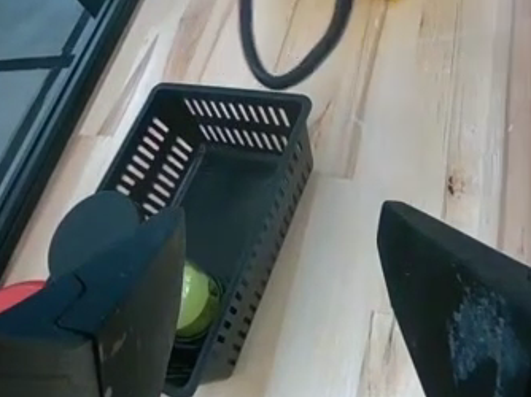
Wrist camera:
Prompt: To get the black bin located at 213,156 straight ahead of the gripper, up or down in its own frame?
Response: Down.

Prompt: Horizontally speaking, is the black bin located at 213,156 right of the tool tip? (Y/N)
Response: N.

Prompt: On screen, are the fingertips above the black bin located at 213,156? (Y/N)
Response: N.

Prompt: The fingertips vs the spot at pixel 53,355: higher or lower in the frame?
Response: Higher.

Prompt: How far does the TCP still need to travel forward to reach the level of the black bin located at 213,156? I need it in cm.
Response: Approx. 22.1 cm.

